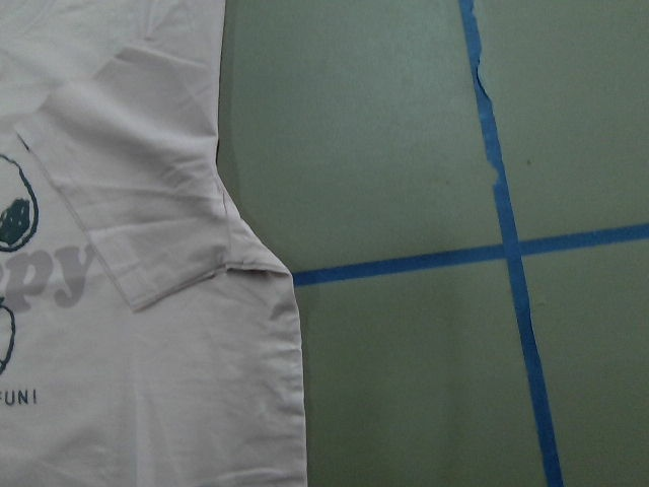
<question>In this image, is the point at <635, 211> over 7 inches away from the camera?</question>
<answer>yes</answer>
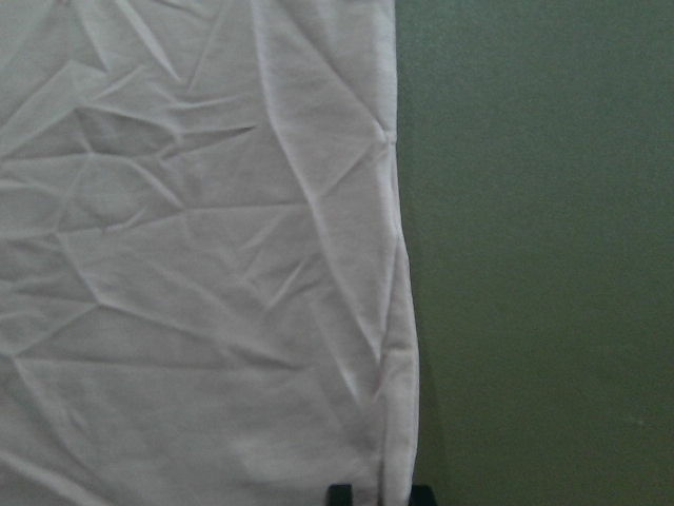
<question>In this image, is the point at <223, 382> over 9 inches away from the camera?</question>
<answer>no</answer>
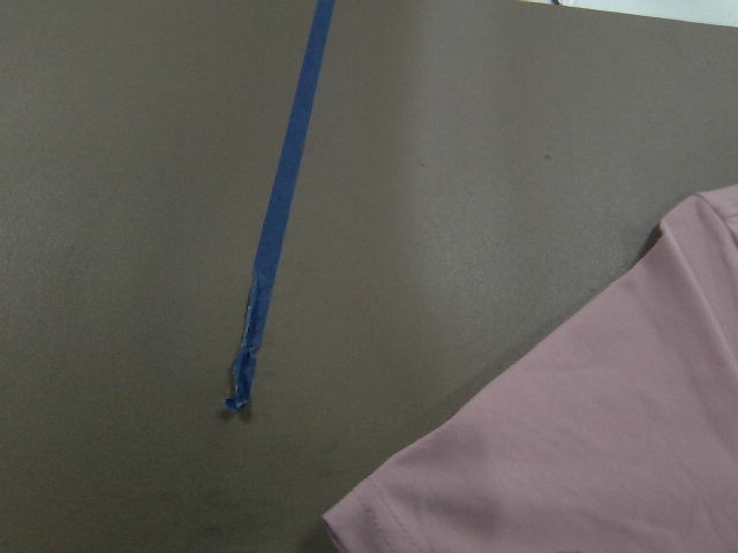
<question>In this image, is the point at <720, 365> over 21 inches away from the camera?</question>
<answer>no</answer>
